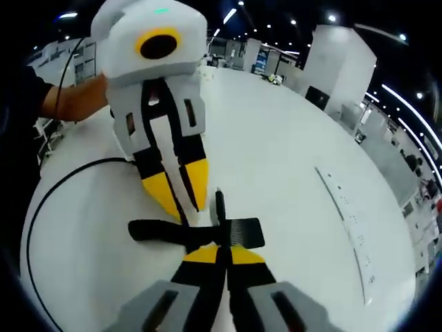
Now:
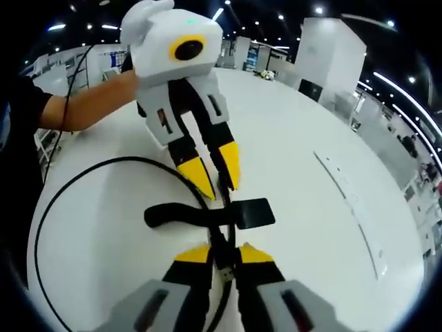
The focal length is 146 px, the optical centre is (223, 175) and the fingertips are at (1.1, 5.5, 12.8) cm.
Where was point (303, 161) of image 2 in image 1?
[301, 175]
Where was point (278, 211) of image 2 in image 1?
[269, 233]
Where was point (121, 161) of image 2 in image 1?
[110, 162]
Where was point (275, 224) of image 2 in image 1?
[265, 247]
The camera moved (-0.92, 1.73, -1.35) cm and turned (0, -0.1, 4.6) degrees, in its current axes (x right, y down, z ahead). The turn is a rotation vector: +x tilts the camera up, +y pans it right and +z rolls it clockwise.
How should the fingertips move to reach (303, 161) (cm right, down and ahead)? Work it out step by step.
In image 1: (301, 175)
Lens distortion: too large to triangulate
Depth ≈ 24.0 cm
Right of the camera ≈ 14.9 cm
Down from the camera ≈ -2.5 cm
Offset = (right, down, depth) - fingertips = (14.9, -2.5, 24.0) - (1.1, 5.5, 12.8) = (13.8, -8.0, 11.2) cm
Between the fingers? no
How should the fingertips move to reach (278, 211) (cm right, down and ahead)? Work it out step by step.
In image 1: (269, 233)
Lens distortion: too large to triangulate
Depth ≈ 16.2 cm
Right of the camera ≈ 6.6 cm
Down from the camera ≈ 4.3 cm
Offset = (right, down, depth) - fingertips = (6.6, 4.3, 16.2) - (1.1, 5.5, 12.8) = (5.5, -1.2, 3.4) cm
Between the fingers? no
